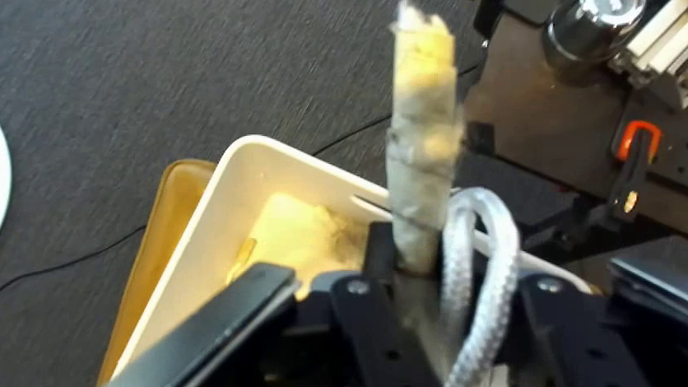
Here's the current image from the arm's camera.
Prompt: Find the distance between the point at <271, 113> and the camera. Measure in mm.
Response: The point at <271, 113> sits about 1401 mm away.

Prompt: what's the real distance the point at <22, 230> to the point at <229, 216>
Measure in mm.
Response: About 1045 mm apart.

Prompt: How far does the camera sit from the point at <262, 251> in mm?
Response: That's 597 mm.

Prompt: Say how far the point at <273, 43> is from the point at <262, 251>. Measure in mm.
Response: ~935 mm

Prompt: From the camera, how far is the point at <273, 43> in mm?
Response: Estimated at 1430 mm.

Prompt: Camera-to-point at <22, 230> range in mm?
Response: It's about 1343 mm away.

